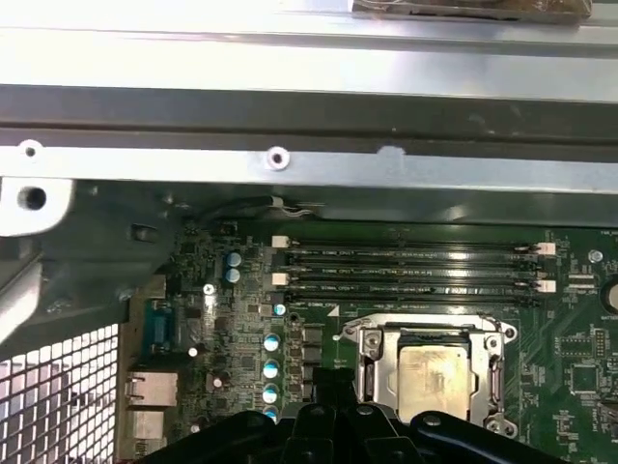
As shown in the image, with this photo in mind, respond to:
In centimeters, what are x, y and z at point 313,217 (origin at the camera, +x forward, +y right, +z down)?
(22.3, 0.4, -1.1)

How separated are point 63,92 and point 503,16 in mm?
283

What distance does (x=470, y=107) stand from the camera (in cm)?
7.7

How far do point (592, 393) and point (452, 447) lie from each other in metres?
0.182

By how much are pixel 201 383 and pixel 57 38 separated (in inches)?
9.60

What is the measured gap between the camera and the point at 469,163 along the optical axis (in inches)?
3.05

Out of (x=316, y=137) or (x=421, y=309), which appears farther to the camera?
(x=421, y=309)

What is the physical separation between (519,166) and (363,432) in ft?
0.247

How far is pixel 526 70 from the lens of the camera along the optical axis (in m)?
0.260

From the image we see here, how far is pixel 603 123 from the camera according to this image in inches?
3.04

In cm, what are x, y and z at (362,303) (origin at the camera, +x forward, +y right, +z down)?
(22.3, 3.2, 3.9)

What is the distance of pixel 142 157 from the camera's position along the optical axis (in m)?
0.077

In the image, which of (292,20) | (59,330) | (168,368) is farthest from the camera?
(292,20)

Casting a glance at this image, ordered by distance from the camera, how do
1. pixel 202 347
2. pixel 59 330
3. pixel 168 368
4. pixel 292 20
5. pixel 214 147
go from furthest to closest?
1. pixel 292 20
2. pixel 202 347
3. pixel 168 368
4. pixel 59 330
5. pixel 214 147

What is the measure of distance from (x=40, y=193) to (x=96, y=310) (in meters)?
0.096

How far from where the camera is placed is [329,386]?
13.8cm

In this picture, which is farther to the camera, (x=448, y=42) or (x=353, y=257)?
(x=448, y=42)

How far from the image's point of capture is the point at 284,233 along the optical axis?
226 millimetres

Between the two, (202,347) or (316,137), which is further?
(202,347)

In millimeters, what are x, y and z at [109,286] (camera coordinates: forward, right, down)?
(142, -73, 19)

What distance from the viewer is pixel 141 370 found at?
0.192 meters

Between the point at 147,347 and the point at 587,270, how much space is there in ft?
0.850

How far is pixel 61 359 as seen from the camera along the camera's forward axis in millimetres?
142
